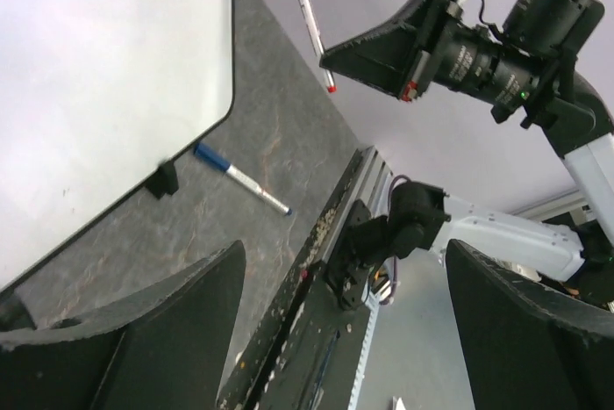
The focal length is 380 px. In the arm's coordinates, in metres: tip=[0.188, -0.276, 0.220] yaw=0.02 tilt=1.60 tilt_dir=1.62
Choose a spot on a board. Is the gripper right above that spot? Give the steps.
Board: at (77, 94)
Going straight down, the gripper lands at: (99, 366)
Offset right in the image ≈ -0.100 m
Offset up in the image ≈ 0.109 m
Image right, in the arm's axes = (cos(yaw), sin(yaw)) = (cos(0.02), sin(0.02)) = (1.000, 0.020)
Image up, in the arm's axes = (-sin(yaw), cos(yaw)) = (-0.020, 1.000)
Move = offset right × image right + offset up × image up = -0.100 × (1.000, 0.020) + 0.109 × (-0.020, 1.000) = (-0.102, 0.107) m
Goal = tip + move = (0.188, -0.276) + (-0.102, 0.107) = (0.086, -0.169) m
Length of the move = √((-0.102)² + 0.107²) = 0.148 m
Lined up (within 0.02 m)? 0.148 ≥ 0.02, so no
